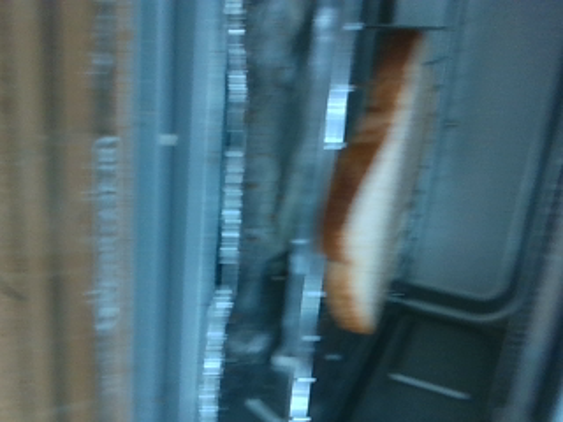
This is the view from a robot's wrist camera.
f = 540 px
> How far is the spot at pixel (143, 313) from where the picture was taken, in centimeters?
20.9 centimeters
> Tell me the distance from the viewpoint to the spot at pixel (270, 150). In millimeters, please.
287 millimeters
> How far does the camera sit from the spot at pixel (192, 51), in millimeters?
181 millimeters
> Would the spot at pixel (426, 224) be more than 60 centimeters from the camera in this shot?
no
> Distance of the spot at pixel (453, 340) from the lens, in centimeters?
37.3 centimeters
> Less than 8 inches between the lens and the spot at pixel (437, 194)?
no
